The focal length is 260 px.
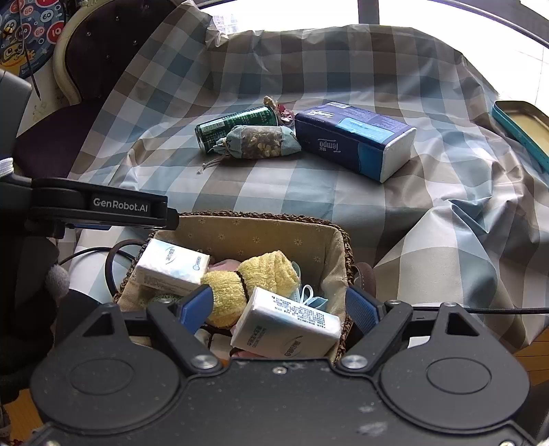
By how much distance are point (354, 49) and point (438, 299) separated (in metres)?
0.63

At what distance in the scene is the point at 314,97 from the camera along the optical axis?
0.57 metres

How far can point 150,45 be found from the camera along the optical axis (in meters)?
0.53

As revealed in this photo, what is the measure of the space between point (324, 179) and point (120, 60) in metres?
0.74

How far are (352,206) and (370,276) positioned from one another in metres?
0.12

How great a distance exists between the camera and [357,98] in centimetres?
56.2

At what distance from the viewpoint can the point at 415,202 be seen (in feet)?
0.93

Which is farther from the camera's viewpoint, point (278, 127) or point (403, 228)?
point (278, 127)

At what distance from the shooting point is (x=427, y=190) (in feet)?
0.97

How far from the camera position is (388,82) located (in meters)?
0.55

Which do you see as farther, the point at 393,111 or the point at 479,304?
the point at 393,111

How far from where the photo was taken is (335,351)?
0.583 ft

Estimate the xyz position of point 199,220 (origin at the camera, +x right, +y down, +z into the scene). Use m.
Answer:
(-0.100, -0.007, 0.304)

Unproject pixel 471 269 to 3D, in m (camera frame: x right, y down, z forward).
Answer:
(0.176, 0.040, 0.188)

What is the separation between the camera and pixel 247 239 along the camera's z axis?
303 mm

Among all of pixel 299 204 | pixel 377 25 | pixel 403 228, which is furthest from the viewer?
pixel 377 25

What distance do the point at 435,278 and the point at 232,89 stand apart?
69.5 cm

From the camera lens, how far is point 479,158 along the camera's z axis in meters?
0.31

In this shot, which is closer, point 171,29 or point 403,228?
point 403,228

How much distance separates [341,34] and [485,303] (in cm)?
67.6

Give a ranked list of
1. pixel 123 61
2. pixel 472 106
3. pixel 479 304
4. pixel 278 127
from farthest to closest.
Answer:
1. pixel 123 61
2. pixel 472 106
3. pixel 278 127
4. pixel 479 304

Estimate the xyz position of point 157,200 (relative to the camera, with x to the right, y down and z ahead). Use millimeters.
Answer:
(-69, -15, 132)

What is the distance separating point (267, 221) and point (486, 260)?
0.796ft
